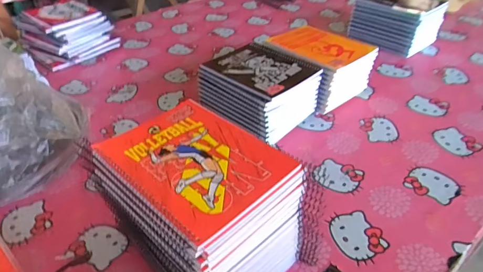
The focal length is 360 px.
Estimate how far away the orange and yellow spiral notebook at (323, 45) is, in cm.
78.0
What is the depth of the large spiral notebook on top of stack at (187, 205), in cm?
40.6
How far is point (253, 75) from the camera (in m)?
0.724
